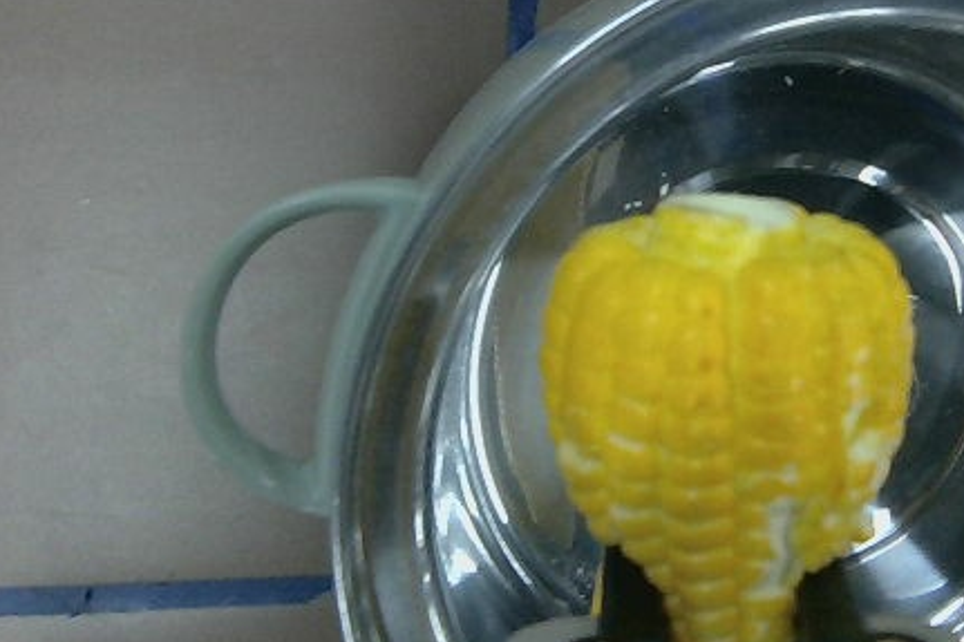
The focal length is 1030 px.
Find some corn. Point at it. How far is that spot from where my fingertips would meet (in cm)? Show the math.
Where the fingertips would meet: at (712, 576), depth: about 16.0 cm
Corn: at (728, 347), depth: about 12.6 cm
Forward = object depth - fingertip depth = 12.6 - 16.0 = -3.4 cm
Right of the fingertips: about -0.1 cm
Down from the fingertips: about -4.0 cm
Total distance = sqrt(forward^2 + right^2 + down^2) = sqrt((-3.4)^2 + (-0.1)^2 + (-4.0)^2) = 5.3 cm
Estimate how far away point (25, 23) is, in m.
0.309
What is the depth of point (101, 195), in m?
0.320
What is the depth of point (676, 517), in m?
0.128
